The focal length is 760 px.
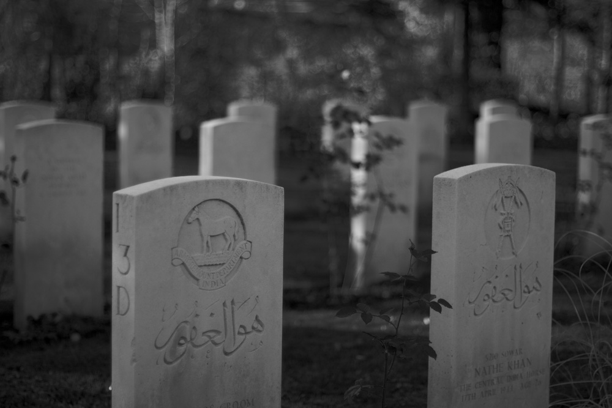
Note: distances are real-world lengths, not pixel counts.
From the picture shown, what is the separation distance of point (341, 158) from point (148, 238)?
11.9 ft

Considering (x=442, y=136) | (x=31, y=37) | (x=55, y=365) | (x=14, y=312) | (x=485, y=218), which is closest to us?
(x=485, y=218)

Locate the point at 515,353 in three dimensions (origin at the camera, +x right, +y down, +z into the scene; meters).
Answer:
(1.04, 0.74, 3.77)

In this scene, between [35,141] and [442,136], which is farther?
[442,136]

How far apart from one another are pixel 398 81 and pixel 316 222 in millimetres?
8296

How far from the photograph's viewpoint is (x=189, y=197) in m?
3.07

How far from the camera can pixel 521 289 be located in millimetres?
3773

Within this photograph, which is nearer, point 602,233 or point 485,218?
point 485,218

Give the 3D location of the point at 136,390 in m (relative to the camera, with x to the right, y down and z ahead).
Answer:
(-0.66, 0.73, 2.96)

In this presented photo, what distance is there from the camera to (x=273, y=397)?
137 inches

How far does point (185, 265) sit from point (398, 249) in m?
4.50

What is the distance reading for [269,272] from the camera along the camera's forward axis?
3.38m

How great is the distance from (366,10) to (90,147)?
13642 millimetres

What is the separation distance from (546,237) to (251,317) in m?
1.62

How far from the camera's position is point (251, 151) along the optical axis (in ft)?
21.7

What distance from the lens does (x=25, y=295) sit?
5402 mm

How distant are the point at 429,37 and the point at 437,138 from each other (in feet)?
30.7

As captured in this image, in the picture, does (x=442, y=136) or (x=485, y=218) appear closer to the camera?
(x=485, y=218)

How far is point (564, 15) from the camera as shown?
18.9 metres

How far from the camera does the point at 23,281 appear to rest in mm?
5391

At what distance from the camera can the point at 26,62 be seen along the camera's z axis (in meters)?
15.3

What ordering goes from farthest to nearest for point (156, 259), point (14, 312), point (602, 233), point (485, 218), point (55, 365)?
point (602, 233), point (14, 312), point (55, 365), point (485, 218), point (156, 259)

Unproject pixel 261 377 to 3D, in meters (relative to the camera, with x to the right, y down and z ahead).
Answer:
(-0.20, 0.78, 3.41)
